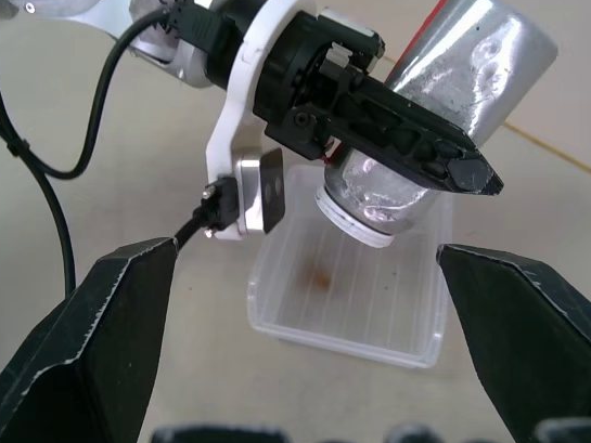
Query: What is the distance between the camera and the point at (259, 150)?
Result: 7.7 in
Query: What is the distance between the camera and the point at (408, 131)?
Result: 6.4 in
Query: What is the distance between the camera and the point at (411, 140)?
Result: 6.5 in
Query: What is the distance between the camera and the box located at (349, 299)?
Result: 10.4 in
Query: What is the distance between the camera and the point at (556, 155)?
Result: 12.4 in
Query: What is the distance between the camera and the jar located at (441, 104)?
Result: 7.0 in
Query: Which of these two is further from the camera: the point at (419, 357), the point at (97, 289)?
Result: the point at (419, 357)
